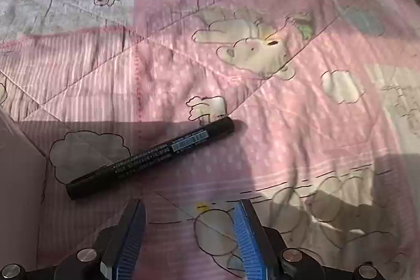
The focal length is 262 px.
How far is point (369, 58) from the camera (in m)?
0.280
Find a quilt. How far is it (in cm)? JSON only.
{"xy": [274, 113], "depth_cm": 22.2}
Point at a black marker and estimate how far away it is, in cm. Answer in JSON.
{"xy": [151, 158], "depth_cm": 18.3}
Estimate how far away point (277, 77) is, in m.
0.242
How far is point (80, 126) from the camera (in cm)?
20.1
